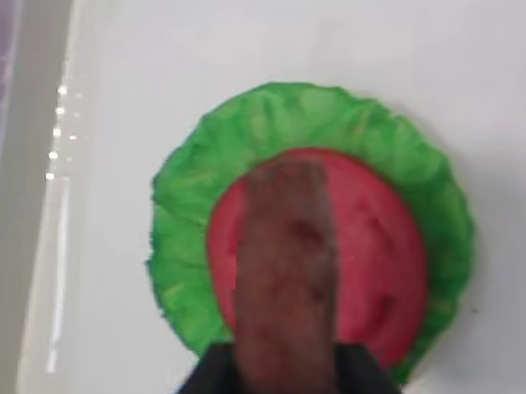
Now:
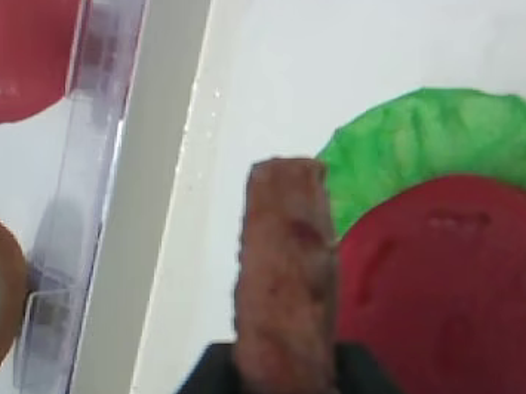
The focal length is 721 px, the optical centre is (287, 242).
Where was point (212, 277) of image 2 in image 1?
[94, 247]
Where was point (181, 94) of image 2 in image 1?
[52, 87]
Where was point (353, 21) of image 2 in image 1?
[205, 26]
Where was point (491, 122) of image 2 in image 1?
[323, 107]
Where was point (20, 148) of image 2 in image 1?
out of view
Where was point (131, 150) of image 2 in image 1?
[10, 139]
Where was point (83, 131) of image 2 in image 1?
out of view
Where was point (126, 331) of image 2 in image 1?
[14, 302]
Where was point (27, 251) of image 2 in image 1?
out of view
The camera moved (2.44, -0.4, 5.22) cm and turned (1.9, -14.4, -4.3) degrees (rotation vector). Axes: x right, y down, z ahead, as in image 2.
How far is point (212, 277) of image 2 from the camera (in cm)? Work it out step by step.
In image 1: (94, 247)
Lens distortion: small
With the camera's turn undone = (94, 247) rotated by (-1.9, 14.4, 4.3) degrees = (279, 263)
Parallax in x = 279 - 212 = 67 px
Pixels from centre = 279 - 287 = -8 px
Depth = (focal length · move right - pixels from centre · move ahead) / parallax = (721 · 2.44 - (-8) · 5.22) / 67 = (1759.24 - (-41.76)) / 67 = 1801 / 67 = 26.9 cm
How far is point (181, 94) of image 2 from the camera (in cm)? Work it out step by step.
In image 1: (52, 87)
Lens distortion: small
With the camera's turn undone = (52, 87) rotated by (-1.9, 14.4, 4.3) degrees = (252, 109)
Parallax in x = 252 - 181 = 71 px
Pixels from centre = 252 - 287 = -35 px
Depth = (focal length · move right - pixels from centre · move ahead) / parallax = (721 · 2.44 - (-35) · 5.22) / 71 = (1759.24 - (-182.7)) / 71 = 1941.94 / 71 = 27.4 cm
